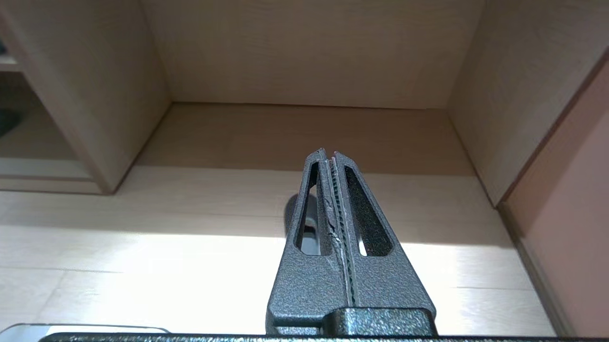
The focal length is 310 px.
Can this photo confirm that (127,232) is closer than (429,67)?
Yes

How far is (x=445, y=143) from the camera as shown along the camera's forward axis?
44.38 inches

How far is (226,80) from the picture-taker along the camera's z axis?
49.08 inches

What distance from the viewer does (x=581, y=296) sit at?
640 millimetres

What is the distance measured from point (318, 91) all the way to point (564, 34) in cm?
78.1

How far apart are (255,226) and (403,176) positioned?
1.653 feet

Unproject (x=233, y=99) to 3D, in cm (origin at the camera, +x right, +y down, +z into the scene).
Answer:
(-30.8, -30.1, 130.1)

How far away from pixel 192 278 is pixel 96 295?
0.227m

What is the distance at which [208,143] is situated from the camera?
3.714 ft

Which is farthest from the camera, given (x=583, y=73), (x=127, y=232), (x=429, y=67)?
(x=429, y=67)

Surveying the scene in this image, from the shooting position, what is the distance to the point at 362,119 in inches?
48.58

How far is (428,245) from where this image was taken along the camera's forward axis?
0.833m

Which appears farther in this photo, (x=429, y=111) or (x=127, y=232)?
(x=429, y=111)

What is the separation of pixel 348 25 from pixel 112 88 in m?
0.798

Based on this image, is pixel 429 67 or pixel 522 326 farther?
pixel 429 67

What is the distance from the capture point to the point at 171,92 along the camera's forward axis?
4.248ft

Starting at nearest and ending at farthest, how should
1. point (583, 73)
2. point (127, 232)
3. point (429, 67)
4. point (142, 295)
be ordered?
point (583, 73) → point (142, 295) → point (127, 232) → point (429, 67)

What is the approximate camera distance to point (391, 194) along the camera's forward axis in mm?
960

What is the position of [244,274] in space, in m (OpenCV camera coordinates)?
(-0.156, 0.263, 0.777)

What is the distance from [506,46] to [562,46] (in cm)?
20.5

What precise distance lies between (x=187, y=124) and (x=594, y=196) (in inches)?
48.68

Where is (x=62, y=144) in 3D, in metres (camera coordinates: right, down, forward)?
(-0.806, -0.086, 1.004)

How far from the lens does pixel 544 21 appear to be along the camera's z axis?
2.426ft
